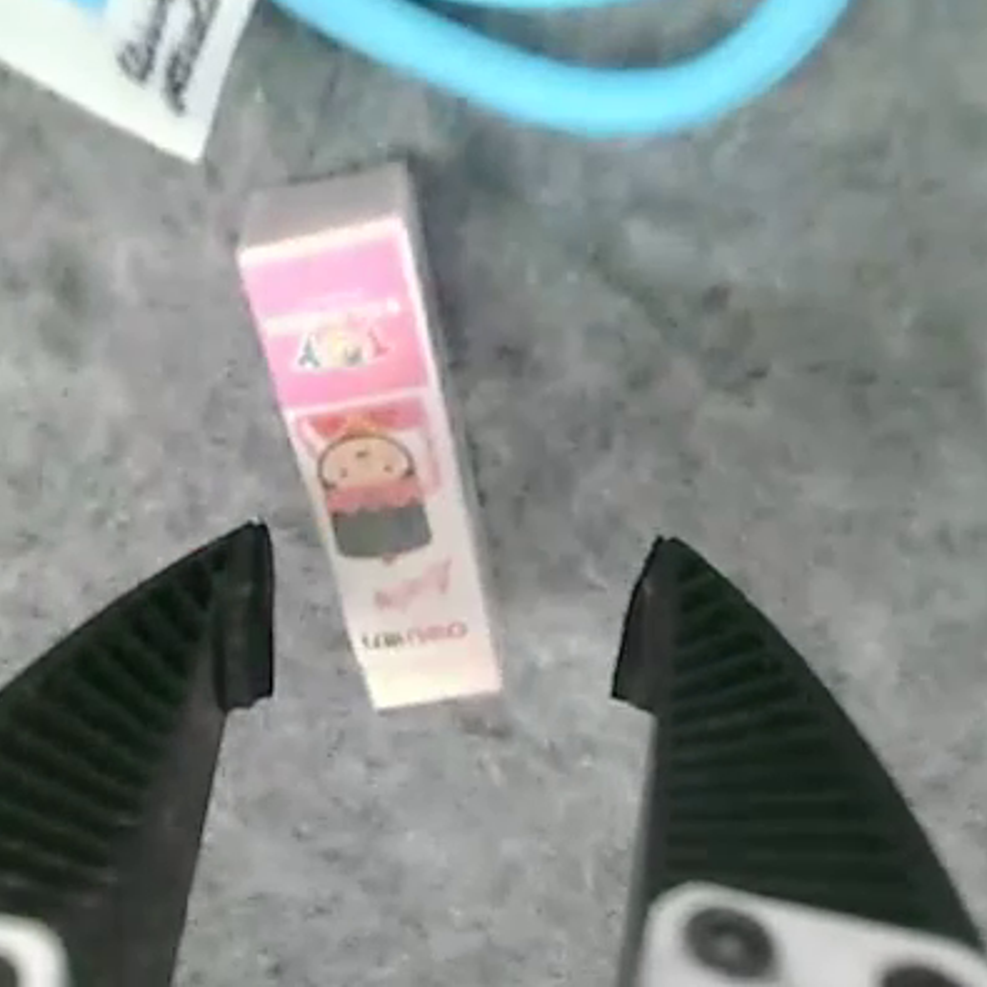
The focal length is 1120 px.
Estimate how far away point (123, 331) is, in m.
0.12
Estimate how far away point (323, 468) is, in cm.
11.2
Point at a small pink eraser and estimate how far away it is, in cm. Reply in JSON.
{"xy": [333, 251], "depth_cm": 10.0}
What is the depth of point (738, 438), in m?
0.13
